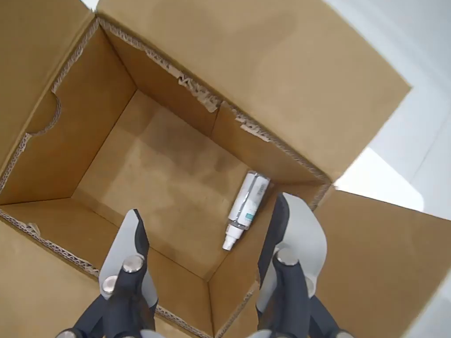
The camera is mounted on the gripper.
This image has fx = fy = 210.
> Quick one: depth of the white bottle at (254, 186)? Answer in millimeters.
Estimated at 351 millimeters.
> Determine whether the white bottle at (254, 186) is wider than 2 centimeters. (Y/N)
Y
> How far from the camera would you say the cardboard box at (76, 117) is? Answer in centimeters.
26.6 centimeters or so.
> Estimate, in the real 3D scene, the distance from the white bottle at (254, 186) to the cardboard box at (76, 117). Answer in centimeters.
Around 27.1 centimeters, point to point.
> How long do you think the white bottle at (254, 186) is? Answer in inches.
About 5.5 inches.
